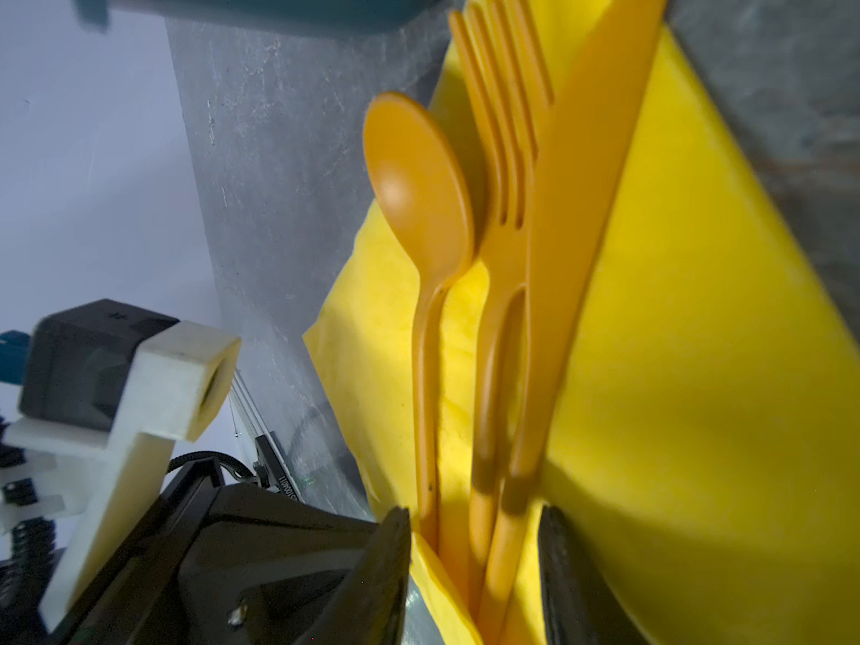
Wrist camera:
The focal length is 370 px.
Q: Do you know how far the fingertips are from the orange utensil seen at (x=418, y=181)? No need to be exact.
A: Something like 8 cm.
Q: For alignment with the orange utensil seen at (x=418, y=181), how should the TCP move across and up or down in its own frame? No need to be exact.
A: Go 1 cm to the left and 8 cm up.
